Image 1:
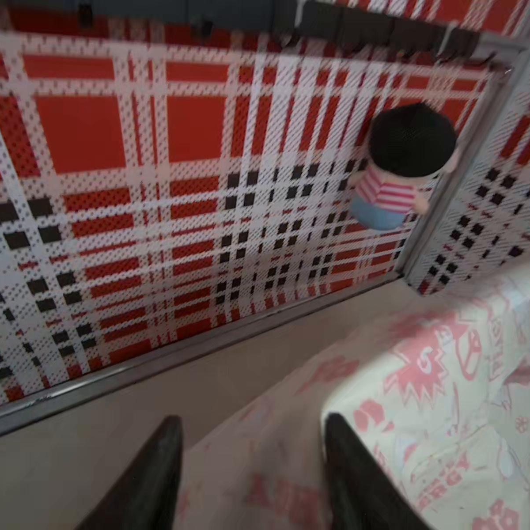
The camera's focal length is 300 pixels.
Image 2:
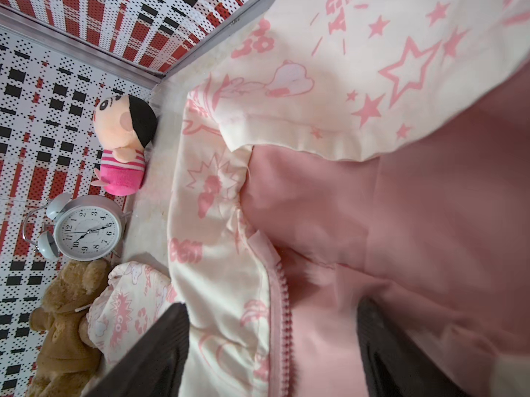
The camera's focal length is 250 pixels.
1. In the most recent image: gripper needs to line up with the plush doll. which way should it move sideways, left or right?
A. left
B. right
A
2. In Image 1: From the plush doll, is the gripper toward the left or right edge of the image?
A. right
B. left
B
